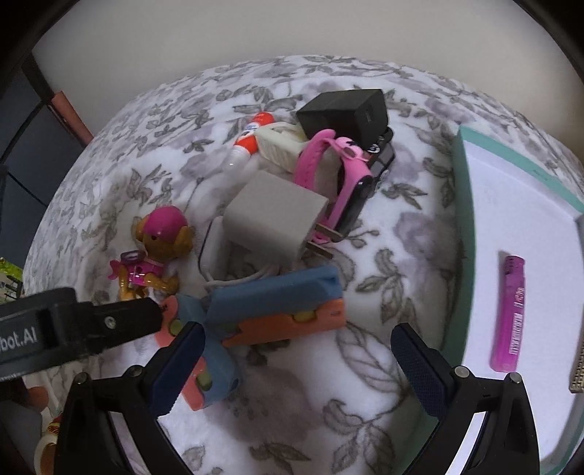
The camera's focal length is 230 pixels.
**Estimate depth: the spot at pixel <147, 244>.**
5 inches.

**Say the depth of the spot at pixel <285, 436>.**
4 inches.

**Distance of the spot at pixel <414, 288> from the lens?**
5 inches.

